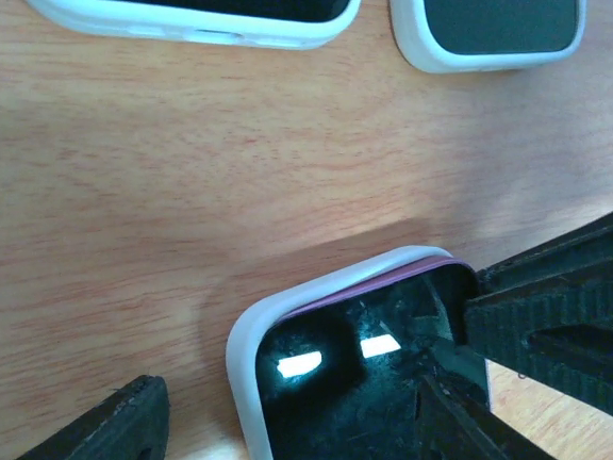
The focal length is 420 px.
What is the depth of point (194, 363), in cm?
10.2
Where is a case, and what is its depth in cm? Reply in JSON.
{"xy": [94, 16], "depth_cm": 7.7}
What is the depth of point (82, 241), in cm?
8.8
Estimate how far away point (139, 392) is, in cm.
8.6
